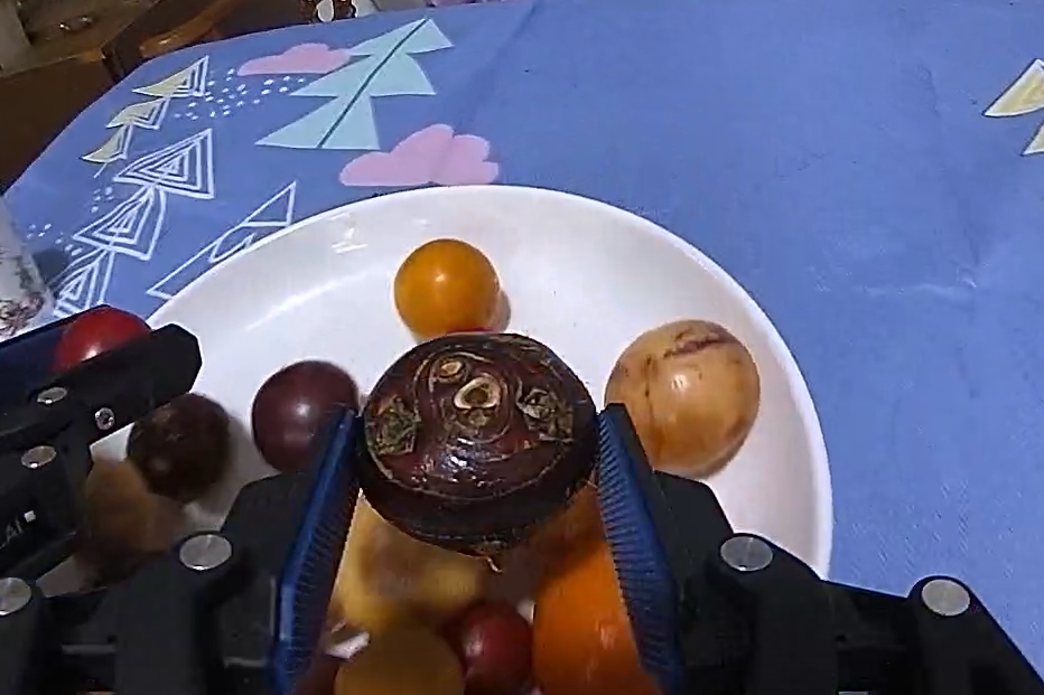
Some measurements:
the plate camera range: 18.4 cm
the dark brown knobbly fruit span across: 4.2 cm
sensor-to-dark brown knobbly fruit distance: 10.8 cm
